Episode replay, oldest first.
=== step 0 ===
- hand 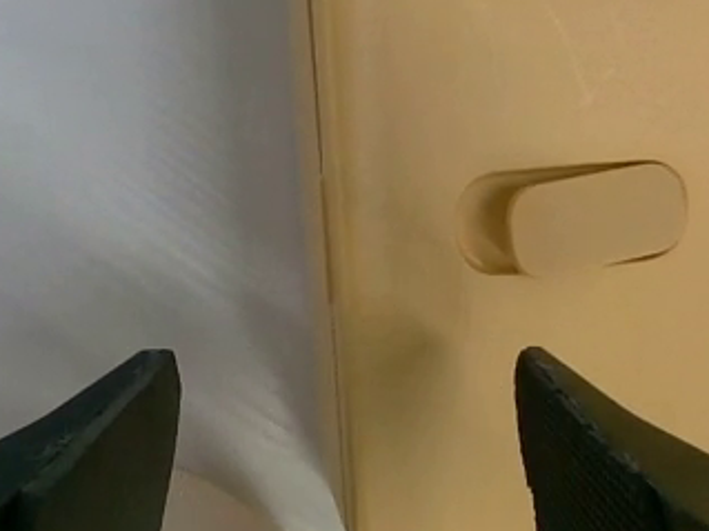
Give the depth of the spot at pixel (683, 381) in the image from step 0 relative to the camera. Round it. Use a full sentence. Looking through the camera, the spot at pixel (683, 381) in the image from step 0 is about 18 cm away.
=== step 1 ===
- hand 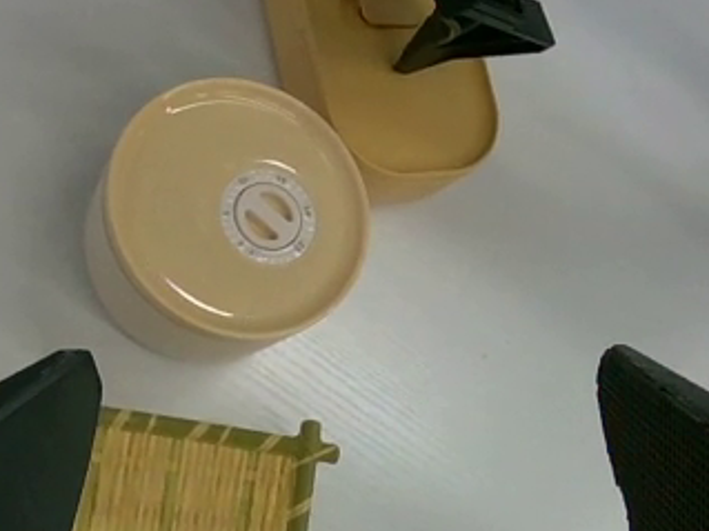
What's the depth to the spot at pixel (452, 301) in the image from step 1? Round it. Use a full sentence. The depth at the spot at pixel (452, 301) in the image from step 1 is 48 cm.
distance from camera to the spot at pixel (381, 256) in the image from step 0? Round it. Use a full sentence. From where the picture was taken, the spot at pixel (381, 256) in the image from step 0 is about 16 cm away.
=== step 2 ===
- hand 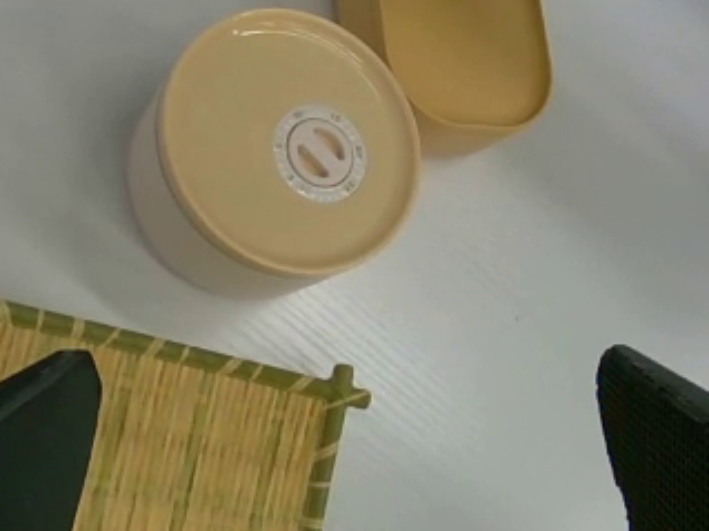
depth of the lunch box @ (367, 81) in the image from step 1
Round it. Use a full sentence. The lunch box @ (367, 81) in the image from step 1 is at a depth of 44 cm.
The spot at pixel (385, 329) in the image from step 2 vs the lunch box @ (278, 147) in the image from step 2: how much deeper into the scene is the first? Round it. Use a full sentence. The spot at pixel (385, 329) in the image from step 2 is farther from the camera than the lunch box @ (278, 147) in the image from step 2 by 8 cm.
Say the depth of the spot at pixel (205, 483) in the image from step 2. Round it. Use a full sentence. The spot at pixel (205, 483) in the image from step 2 lies at roughly 37 cm from the camera.
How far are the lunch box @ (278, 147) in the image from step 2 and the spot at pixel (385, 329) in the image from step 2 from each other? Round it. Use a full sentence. Taking depth into account, the lunch box @ (278, 147) in the image from step 2 and the spot at pixel (385, 329) in the image from step 2 are 12 cm apart.
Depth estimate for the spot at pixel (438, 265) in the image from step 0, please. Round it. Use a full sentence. The distance from the camera to the spot at pixel (438, 265) in the image from step 0 is 16 cm.
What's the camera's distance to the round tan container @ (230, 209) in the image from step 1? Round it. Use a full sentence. The round tan container @ (230, 209) in the image from step 1 sits 36 cm from the camera.
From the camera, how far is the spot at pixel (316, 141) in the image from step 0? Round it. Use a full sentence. Seen from the camera, the spot at pixel (316, 141) in the image from step 0 lies at a depth of 16 cm.
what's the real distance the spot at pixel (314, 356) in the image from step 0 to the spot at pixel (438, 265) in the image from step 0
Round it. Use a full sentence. The real-world distance between the spot at pixel (314, 356) in the image from step 0 and the spot at pixel (438, 265) in the image from step 0 is approximately 6 cm.
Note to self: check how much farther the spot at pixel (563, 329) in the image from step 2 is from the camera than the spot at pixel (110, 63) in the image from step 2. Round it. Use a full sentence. The spot at pixel (563, 329) in the image from step 2 sits deeper in the scene than the spot at pixel (110, 63) in the image from step 2, by 9 cm.
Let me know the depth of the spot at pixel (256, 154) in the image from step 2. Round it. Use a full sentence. Looking through the camera, the spot at pixel (256, 154) in the image from step 2 is about 35 cm away.
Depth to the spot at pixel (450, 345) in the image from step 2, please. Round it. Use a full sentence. Relative to the camera, the spot at pixel (450, 345) in the image from step 2 sits at a depth of 45 cm.
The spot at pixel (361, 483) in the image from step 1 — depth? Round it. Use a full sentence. The distance from the camera to the spot at pixel (361, 483) in the image from step 1 is 43 cm.
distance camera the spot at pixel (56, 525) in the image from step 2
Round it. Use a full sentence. The distance from the camera to the spot at pixel (56, 525) in the image from step 2 is 13 cm.
